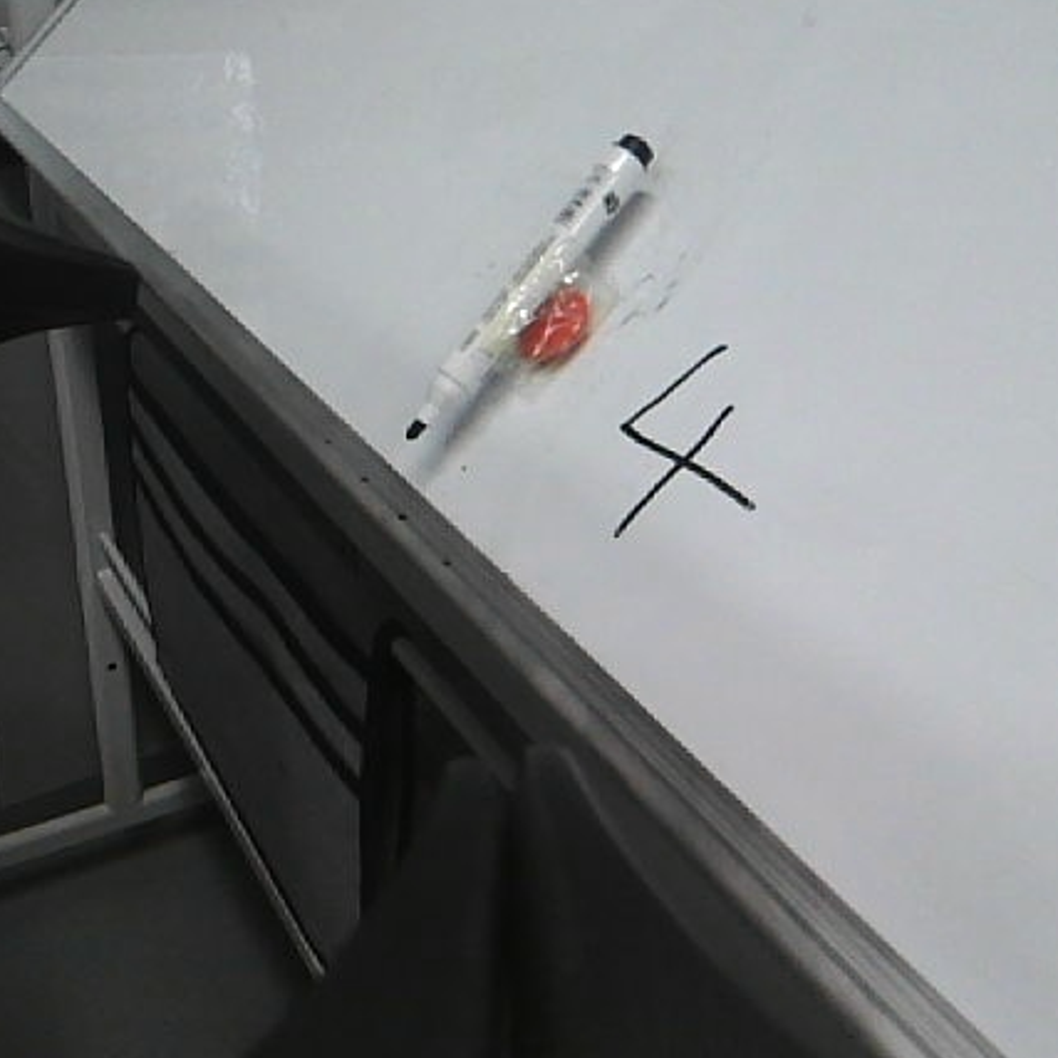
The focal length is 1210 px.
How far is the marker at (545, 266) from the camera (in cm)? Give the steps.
Physical span: about 13.6 cm
Opposite edges: (406, 436), (646, 143)
Span in the image = sqrt((646 - 406)^2 + (436 - 143)^2) = 379 px
Depth = focal length * physical span / span in the image = 1210 * 13.6 / 379 = 43.4 cm
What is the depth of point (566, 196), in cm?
45.6
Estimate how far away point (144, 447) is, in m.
0.73
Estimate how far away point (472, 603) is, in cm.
38.0
